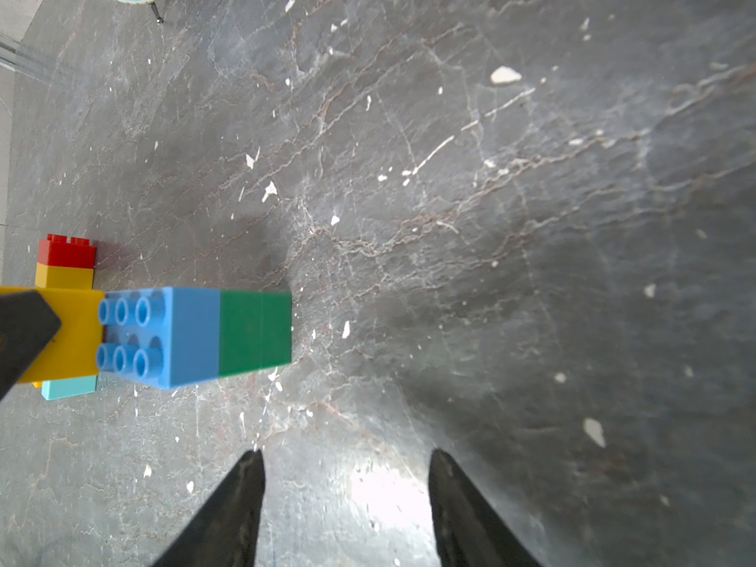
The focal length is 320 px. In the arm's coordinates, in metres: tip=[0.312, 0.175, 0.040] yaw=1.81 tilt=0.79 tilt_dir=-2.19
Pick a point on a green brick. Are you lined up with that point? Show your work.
Green brick: pixel (257, 333)
Spot straight below the gripper: (394, 436)
Offset right in the picture ~ -0.055 m
Offset up in the picture ~ 0.035 m
Picture right, in the arm's axes = (cos(yaw), sin(yaw)) = (cos(1.81), sin(1.81)) = (-0.237, 0.972)
Picture up, in the arm's axes = (-sin(yaw), cos(yaw)) = (-0.972, -0.237)
Move = offset right * picture right + offset up * picture up = -0.055 * (-0.237, 0.972) + 0.035 * (-0.972, -0.237) = (-0.021, -0.062) m
Target = tip + move = (0.312, 0.175) + (-0.021, -0.062) = (0.291, 0.113) m
Distance to move = sqrt((-0.021)**2 + (-0.062)**2) = 0.065 m
Lined up (within 0.02 m)? 0.065 >= 0.02, so no
